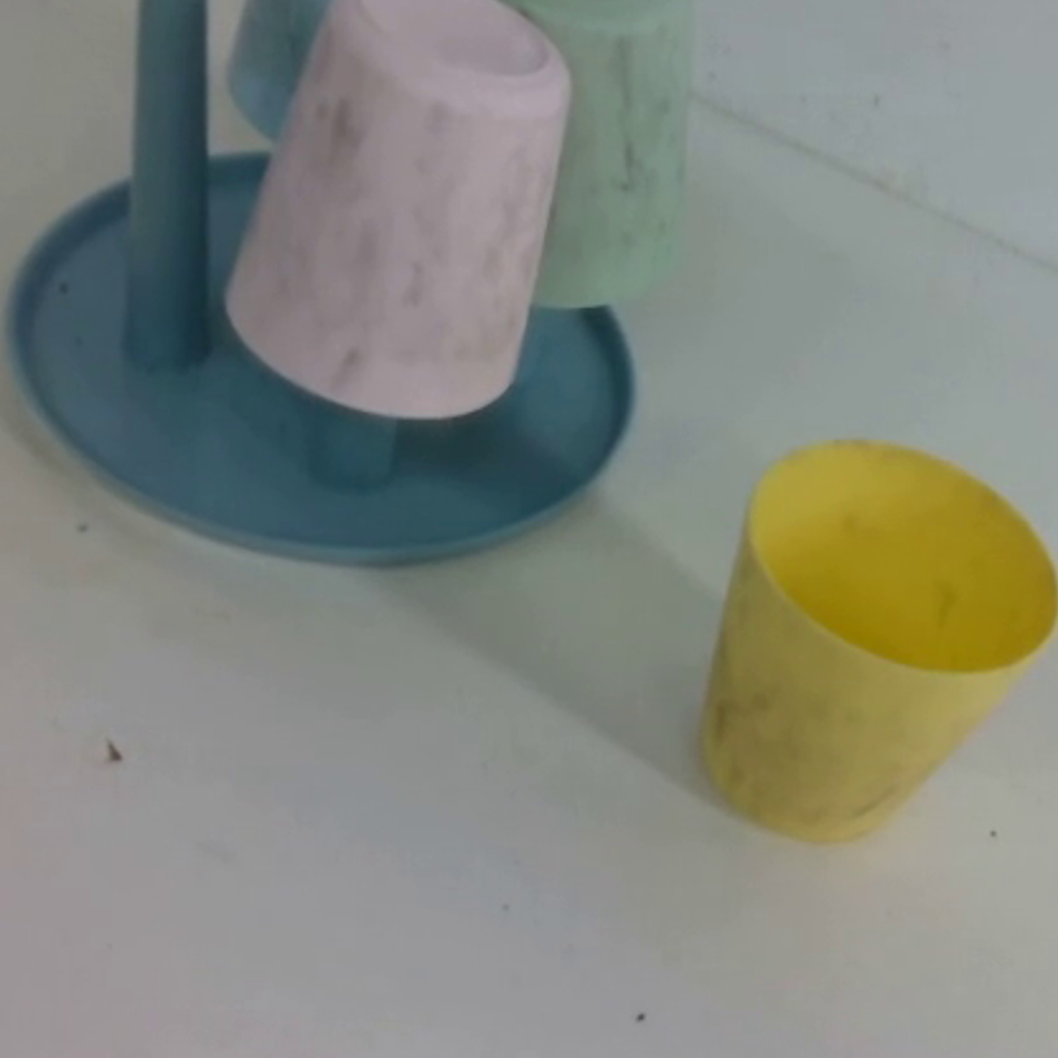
Operator: Swinging the camera to the right, is the yellow cup lost from view later or earlier than the middle of the current shot?
Robot: later
Operator: Would you need to add to the yellow cup's x-coordinate to reach the centre's x?
Robot: no
